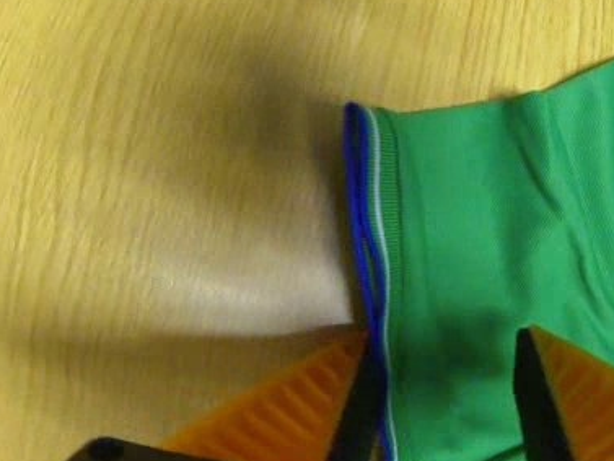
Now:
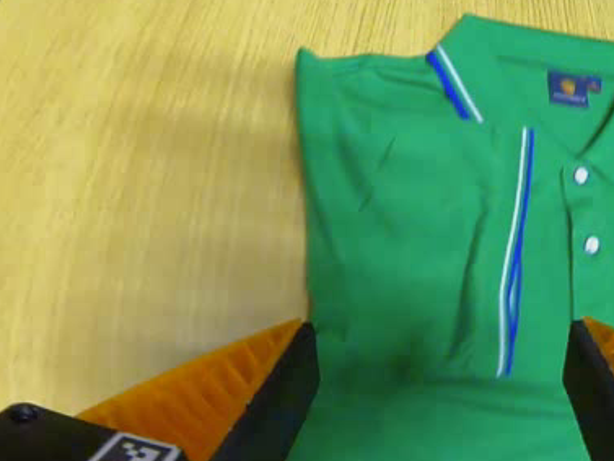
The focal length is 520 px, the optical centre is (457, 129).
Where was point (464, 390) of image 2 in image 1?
out of view
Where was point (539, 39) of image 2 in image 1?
out of view
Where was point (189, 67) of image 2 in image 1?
[507, 46]
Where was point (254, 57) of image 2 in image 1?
[597, 43]
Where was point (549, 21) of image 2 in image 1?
out of view
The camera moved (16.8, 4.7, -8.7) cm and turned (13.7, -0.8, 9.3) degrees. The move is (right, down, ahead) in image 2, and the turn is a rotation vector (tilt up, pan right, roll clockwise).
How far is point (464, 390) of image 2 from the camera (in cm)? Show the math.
In image 1: out of view, so can't triangulate
Estimated depth ≈ 21.2 cm
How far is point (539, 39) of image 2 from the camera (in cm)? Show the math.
In image 1: out of view, so can't triangulate
Estimated depth ≈ 33.7 cm
